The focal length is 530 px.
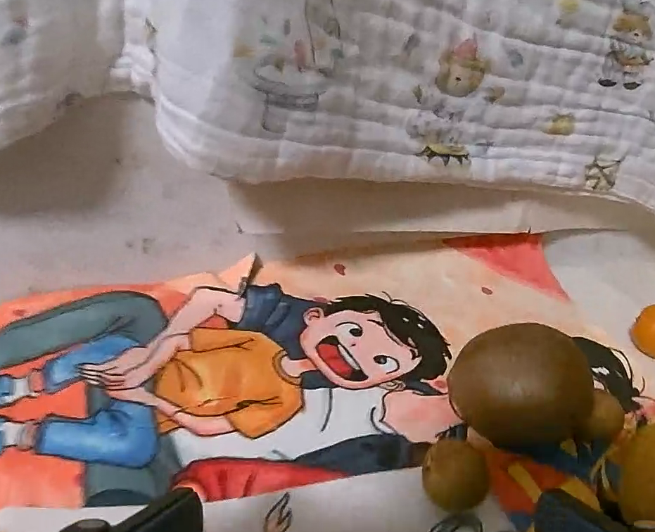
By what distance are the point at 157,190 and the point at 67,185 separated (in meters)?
0.05

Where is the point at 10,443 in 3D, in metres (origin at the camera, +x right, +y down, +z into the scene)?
(-0.145, 0.072, 0.194)

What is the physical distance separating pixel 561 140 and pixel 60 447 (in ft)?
1.05

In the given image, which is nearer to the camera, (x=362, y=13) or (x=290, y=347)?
(x=362, y=13)

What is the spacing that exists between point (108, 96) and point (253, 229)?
107 millimetres

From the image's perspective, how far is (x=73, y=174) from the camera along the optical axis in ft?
0.86

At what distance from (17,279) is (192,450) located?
165mm

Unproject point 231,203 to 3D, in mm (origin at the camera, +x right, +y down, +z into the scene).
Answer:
(-51, -35, 278)

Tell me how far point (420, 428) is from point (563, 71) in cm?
22.2

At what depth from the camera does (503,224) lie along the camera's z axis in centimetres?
33.2

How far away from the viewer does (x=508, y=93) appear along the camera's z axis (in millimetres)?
273

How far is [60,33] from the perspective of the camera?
20.2 cm

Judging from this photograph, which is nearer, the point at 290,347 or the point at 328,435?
the point at 328,435

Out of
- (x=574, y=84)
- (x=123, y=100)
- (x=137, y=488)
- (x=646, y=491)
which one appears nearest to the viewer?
(x=646, y=491)

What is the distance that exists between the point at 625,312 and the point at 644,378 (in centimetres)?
7.5

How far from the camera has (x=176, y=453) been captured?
208 mm

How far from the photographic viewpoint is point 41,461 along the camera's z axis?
18.8 centimetres

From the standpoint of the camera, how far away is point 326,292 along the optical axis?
1.029 ft

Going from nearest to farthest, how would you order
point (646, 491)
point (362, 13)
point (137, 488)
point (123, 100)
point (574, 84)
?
point (646, 491)
point (137, 488)
point (362, 13)
point (123, 100)
point (574, 84)

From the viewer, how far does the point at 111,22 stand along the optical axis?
8.59 inches

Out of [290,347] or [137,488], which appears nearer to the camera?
[137,488]

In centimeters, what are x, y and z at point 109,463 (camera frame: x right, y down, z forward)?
(-9.4, 7.9, 19.5)

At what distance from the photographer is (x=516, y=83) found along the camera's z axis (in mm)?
271
